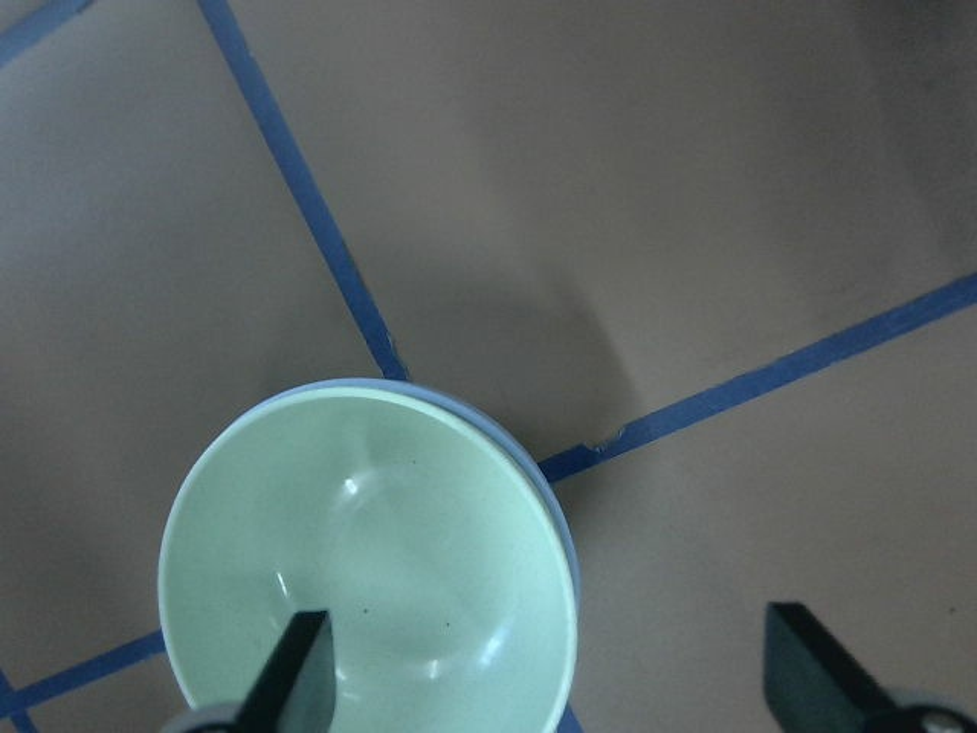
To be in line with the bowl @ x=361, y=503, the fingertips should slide 63 mm left.
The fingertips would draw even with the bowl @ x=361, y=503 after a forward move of 113 mm.
